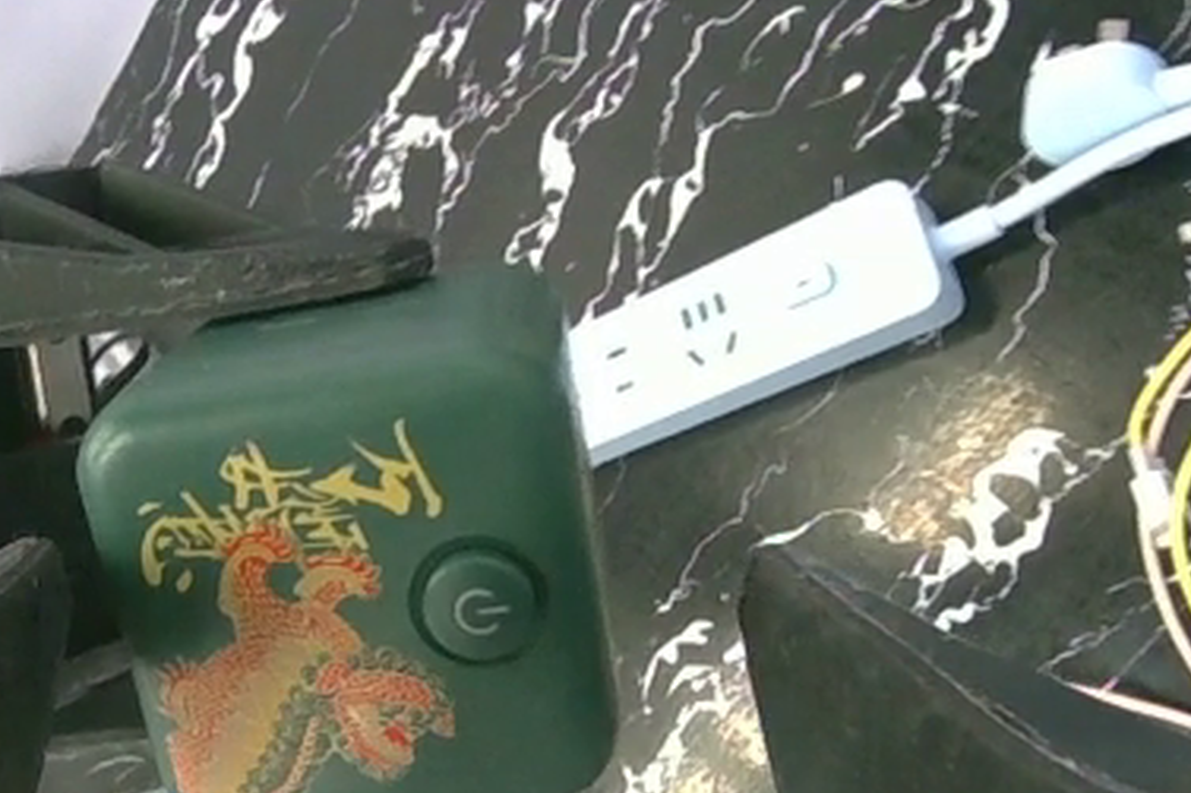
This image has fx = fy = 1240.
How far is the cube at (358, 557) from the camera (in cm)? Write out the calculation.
Physical span: about 5.6 cm
Endpoints: (117, 598), (593, 518)
Span in the image = sqrt((593 - 117)^2 + (598 - 518)^2) = 483 px
Distance = focal length * physical span / span in the image = 1240 * 5.6 / 483 = 14.4 cm
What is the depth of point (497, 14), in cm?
53.0
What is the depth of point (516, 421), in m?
0.133
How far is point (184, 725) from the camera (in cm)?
14.7
